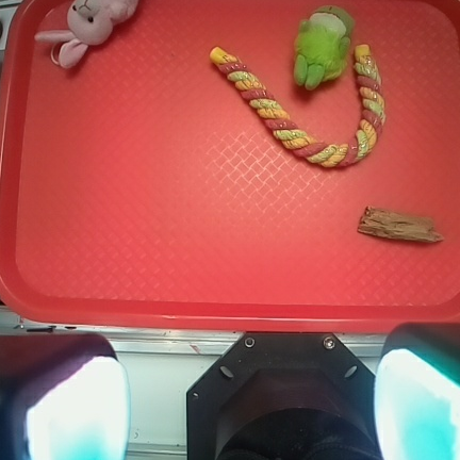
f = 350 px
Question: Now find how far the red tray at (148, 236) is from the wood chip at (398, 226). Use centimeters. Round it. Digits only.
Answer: 20

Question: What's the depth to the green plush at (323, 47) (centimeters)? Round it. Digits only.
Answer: 27

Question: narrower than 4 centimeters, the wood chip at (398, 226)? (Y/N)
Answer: Y

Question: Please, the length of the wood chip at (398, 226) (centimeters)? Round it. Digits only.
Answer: 7

